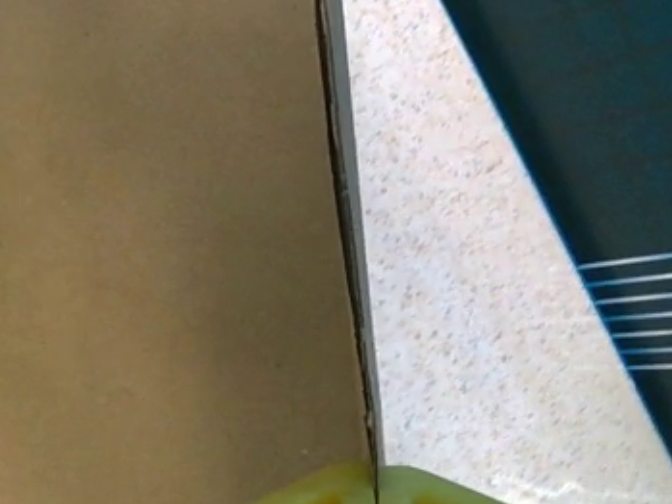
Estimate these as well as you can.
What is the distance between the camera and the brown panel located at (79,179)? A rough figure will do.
16 cm
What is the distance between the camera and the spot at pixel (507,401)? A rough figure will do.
46 cm
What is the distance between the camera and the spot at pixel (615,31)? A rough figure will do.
44 cm
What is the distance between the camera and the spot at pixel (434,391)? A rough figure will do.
41 cm
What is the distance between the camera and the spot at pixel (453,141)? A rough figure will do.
45 cm
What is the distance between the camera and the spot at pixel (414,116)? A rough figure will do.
43 cm
